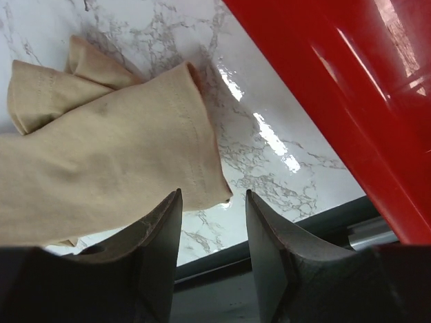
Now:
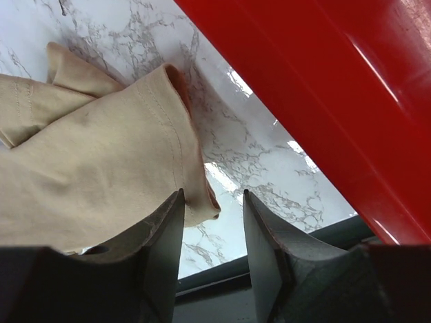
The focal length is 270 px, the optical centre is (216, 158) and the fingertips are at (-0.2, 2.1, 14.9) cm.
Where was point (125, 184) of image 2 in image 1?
[140, 172]
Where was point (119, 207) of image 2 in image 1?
[132, 193]
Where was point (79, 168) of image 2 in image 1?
[92, 156]
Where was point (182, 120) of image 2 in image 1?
[200, 113]
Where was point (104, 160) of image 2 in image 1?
[118, 149]
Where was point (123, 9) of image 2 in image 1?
[146, 9]
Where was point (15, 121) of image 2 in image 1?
[34, 108]
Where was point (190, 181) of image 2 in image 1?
[206, 168]
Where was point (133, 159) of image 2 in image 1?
[149, 148]
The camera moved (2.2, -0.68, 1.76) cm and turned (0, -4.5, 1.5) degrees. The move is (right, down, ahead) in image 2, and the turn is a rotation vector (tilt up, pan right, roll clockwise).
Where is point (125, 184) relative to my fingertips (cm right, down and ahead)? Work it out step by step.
Same point in image 1: (140, 172)
Lens distortion: small
Corrected for the turn = (140, 172) rotated by (0, 4.5, -1.5) degrees = (163, 173)
Shift in x = 163 - 125 = 38 px
Pixels from centre = 163 - 216 = -53 px
Depth = (focal length × move right - pixels from centre × move ahead) / shift = (270 × 2.2 - (-53) × 1.76) / 38 = (594 - (-93.28)) / 38 = 687.28 / 38 = 18.1 cm
Right of the camera = (x - centre x) × depth / focal length = (125 - 216) × 18.1 / 270 = -6.1 cm
Down from the camera = (y - centre y) × depth / focal length = (184 - 158) × 18.1 / 270 = 1.7 cm
From the fingertips = (right, down, depth) - fingertips = (-6.1, 1.7, 18.1) - (-0.2, 2.1, 14.9) = (-5.9, -0.4, 3.2) cm
If I closed now, would that point be between the fingertips? no
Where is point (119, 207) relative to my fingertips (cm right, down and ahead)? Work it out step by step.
Same point in image 1: (132, 193)
Lens distortion: small
Corrected for the turn = (132, 193) rotated by (0, 4.5, -1.5) degrees = (156, 194)
Shift in x = 156 - 119 = 37 px
Pixels from centre = 156 - 216 = -60 px
Depth = (focal length × move right - pixels from centre × move ahead) / shift = (270 × 2.2 - (-60) × 1.76) / 37 = (594 - (-105.6)) / 37 = 699.6 / 37 = 18.9 cm
Right of the camera = (x - centre x) × depth / focal length = (119 - 216) × 18.9 / 270 = -6.8 cm
Down from the camera = (y - centre y) × depth / focal length = (207 - 158) × 18.9 / 270 = 3.4 cm
From the fingertips = (right, down, depth) - fingertips = (-6.8, 3.4, 18.9) - (-0.2, 2.1, 14.9) = (-6.6, 1.3, 4.0) cm
If I closed now, would that point be between the fingertips? no
